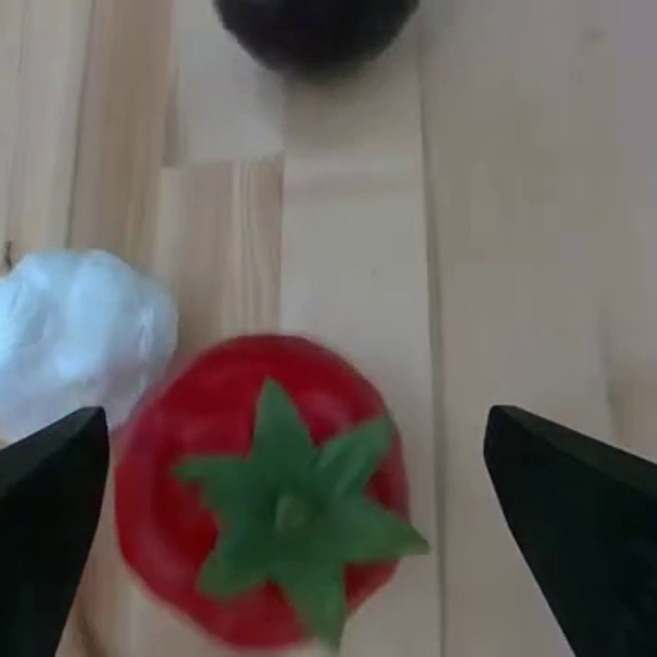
1. If this photo were rotated 90 degrees clockwise, would the red tomato at pixel column 265, row 491 end up below or above the white garlic?
below
2. Once the picture is rotated 180 degrees, which would have the smaller top-origin y pixel value, the white garlic or the red tomato at pixel column 265, row 491?
the red tomato
3. Suppose the white garlic is pushed on its right side, camera view. Does it slide toward the red tomato at pixel column 265, row 491?
no
